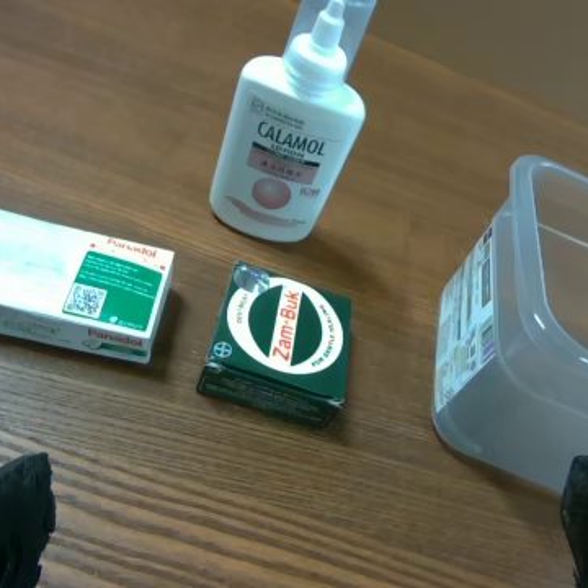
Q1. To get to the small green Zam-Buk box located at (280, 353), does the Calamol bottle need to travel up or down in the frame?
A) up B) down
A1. B)

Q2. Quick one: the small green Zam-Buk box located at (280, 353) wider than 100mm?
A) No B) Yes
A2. A)

